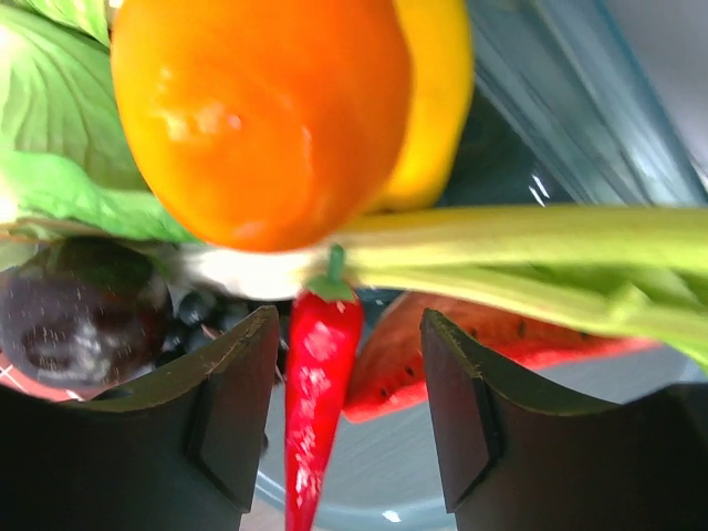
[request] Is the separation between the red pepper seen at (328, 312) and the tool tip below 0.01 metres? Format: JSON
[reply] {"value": false}
